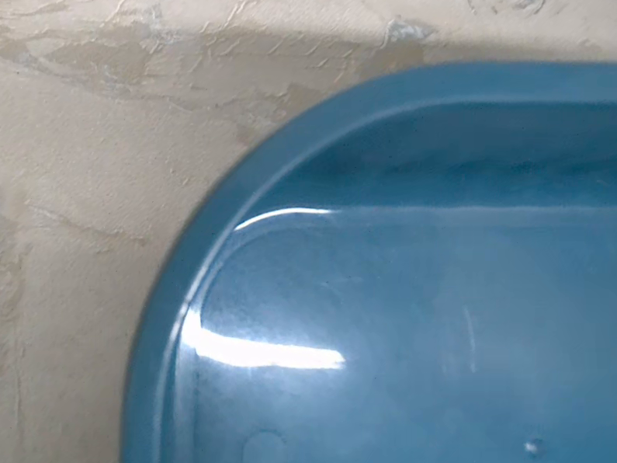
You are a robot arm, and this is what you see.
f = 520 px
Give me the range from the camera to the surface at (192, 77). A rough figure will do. 209mm
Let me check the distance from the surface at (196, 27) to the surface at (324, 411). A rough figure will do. 154mm
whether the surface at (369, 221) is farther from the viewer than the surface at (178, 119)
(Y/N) N
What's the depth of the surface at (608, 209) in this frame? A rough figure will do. 176mm
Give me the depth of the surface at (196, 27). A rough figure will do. 218mm
